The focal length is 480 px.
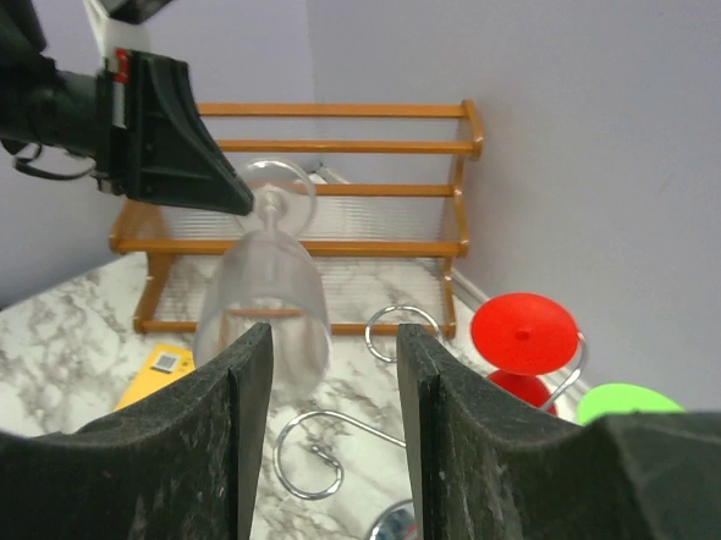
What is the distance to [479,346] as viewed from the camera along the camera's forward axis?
34.6 cm

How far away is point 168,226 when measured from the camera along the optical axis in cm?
75.4

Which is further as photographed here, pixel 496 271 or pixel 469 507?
pixel 496 271

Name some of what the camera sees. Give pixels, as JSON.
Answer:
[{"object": "bowl", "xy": [264, 297]}]

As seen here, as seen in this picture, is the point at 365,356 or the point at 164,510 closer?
the point at 164,510

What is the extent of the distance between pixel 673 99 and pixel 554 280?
28.4cm

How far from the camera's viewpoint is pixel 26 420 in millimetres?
653

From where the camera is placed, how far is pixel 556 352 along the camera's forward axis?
33.1 centimetres

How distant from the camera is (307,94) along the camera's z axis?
0.958 meters

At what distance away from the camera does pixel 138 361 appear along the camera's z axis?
71.9 centimetres

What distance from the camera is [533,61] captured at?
549 mm

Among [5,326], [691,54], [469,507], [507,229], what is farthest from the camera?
[5,326]

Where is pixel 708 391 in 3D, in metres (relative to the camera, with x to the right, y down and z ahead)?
(0.401, 0.140, 0.551)

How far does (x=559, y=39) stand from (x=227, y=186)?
1.298ft

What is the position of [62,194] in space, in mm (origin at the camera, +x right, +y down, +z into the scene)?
(-484, -122, 773)

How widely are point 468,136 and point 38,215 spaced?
68.2cm

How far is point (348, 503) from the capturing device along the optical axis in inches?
23.06

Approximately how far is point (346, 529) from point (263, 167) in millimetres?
438
